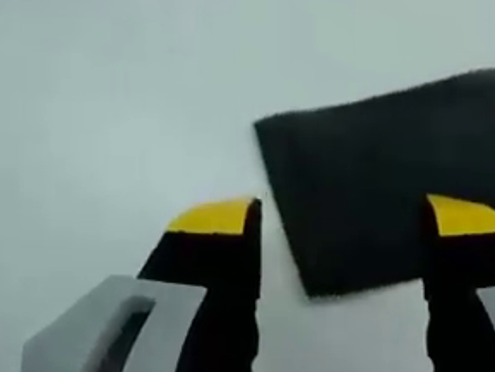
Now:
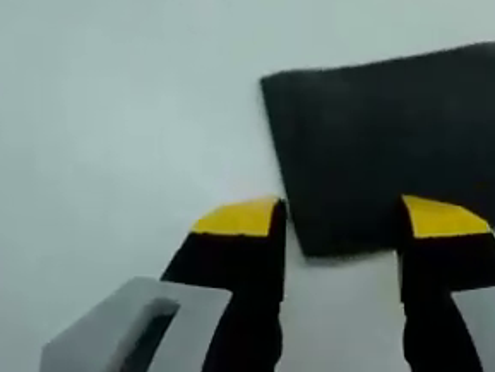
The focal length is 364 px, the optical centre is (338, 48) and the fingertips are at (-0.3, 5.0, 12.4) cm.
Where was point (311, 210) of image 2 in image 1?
[311, 252]
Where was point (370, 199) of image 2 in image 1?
[365, 236]
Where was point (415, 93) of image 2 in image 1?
[407, 127]
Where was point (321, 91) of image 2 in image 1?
[316, 133]
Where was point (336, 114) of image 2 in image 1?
[332, 154]
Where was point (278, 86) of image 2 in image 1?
[273, 129]
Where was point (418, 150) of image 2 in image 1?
[412, 184]
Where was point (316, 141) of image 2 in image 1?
[312, 182]
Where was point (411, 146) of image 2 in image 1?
[405, 181]
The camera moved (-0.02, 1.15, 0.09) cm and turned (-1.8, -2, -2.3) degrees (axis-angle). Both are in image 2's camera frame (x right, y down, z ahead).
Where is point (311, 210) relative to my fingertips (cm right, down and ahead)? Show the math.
In image 1: (311, 252)
Lens distortion: too large to triangulate
Depth ≈ 13.0 cm
Right of the camera ≈ -1.0 cm
Down from the camera ≈ 6.2 cm
From the fingertips = (right, down, depth) − fingertips = (-1.0, 6.2, 13.0) − (-0.3, 5.0, 12.4) = (-0.7, 1.2, 0.6) cm
Between the fingers? maybe
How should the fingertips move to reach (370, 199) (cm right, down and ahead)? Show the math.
In image 1: (365, 236)
Lens distortion: too large to triangulate
Depth ≈ 13.4 cm
Right of the camera ≈ 1.3 cm
Down from the camera ≈ 5.9 cm
From the fingertips = (right, down, depth) − fingertips = (1.3, 5.9, 13.4) − (-0.3, 5.0, 12.4) = (1.6, 0.9, 1.0) cm
Between the fingers? maybe
